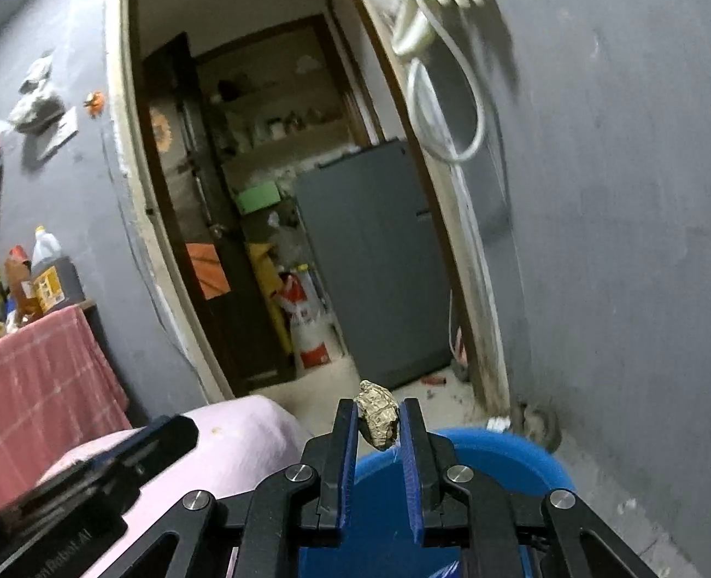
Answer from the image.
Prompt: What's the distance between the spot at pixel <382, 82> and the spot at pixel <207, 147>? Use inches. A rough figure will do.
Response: 35

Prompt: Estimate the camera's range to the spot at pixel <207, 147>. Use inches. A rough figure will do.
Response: 56

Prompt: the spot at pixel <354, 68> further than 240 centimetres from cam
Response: nope

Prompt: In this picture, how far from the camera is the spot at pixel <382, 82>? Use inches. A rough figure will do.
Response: 54

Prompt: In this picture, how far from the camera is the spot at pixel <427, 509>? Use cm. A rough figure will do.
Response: 6

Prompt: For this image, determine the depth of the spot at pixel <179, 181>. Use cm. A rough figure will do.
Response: 143

